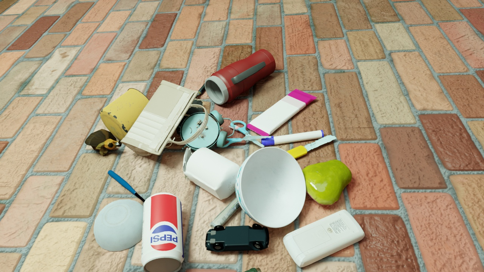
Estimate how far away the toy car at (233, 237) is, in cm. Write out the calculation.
Edge pixels: (205, 238), (269, 236)
Real size across the line of sight ≈ 11.2 cm
Apparent size = sqrt((269 - 205)^2 + (238 - 236)^2) = 64 px
Focal length ≈ 350 px
Depth = focal length * real size / apparent size = 350 * 11.2 / 64 = 61.2 cm
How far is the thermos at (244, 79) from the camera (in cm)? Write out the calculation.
Edge pixels: (208, 95), (272, 56)
Real size across the line of sight ≈ 20.2 cm
Apparent size = sqrt((272 - 208)^2 + (95 - 56)^2) = 75 px
Depth = focal length * real size / apparent size = 350 * 20.2 / 75 = 94.3 cm
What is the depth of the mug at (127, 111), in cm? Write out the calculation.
Edge pixels: (140, 91), (108, 129)
Real size across the line of sight ≈ 12.2 cm
Apparent size = sqrt((140 - 108)^2 + (129 - 91)^2) = 50 px
Depth = focal length * real size / apparent size = 350 * 12.2 / 50 = 85.4 cm
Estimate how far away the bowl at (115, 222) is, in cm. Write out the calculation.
Edge pixels: (118, 199), (118, 251)
Real size across the line of sight ≈ 9.7 cm
Apparent size = 251 - 199 = 52 px
Depth = focal length * real size / apparent size = 350 * 9.7 / 52 = 65.3 cm
